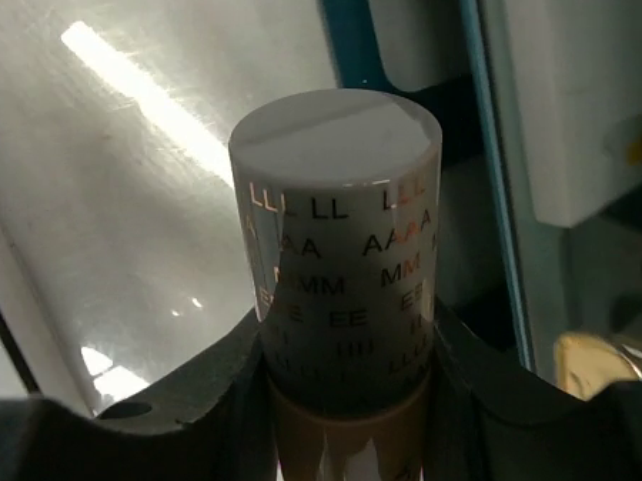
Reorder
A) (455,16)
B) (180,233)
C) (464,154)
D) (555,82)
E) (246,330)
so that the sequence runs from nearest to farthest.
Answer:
(246,330) → (555,82) → (180,233) → (455,16) → (464,154)

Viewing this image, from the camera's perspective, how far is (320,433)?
0.101m

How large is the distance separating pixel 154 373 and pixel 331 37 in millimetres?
145

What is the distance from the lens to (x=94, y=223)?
0.193 meters

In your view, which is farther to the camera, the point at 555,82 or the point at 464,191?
the point at 464,191

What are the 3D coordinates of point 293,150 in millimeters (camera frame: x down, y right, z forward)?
(-13, -4, 81)

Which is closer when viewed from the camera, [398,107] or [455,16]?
[398,107]

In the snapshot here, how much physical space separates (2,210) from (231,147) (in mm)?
129

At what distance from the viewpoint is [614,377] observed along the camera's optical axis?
0.142m

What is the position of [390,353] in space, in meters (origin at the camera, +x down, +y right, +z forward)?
(0.018, 0.011, 0.092)

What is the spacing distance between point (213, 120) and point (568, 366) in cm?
14.3

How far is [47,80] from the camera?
0.177 m

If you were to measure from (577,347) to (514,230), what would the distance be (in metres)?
0.040

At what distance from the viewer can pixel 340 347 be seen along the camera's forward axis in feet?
0.292

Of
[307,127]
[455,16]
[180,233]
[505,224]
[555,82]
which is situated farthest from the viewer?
[455,16]

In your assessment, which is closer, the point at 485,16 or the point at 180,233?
the point at 485,16

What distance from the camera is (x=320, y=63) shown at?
22.0 cm

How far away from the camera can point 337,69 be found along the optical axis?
22.2 cm

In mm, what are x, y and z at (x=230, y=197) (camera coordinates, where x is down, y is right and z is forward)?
(-16, -34, 214)

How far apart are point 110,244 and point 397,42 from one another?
13.7cm

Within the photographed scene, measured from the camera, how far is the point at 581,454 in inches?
1.52

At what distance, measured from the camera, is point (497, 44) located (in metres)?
0.151

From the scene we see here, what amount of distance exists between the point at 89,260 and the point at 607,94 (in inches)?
6.68
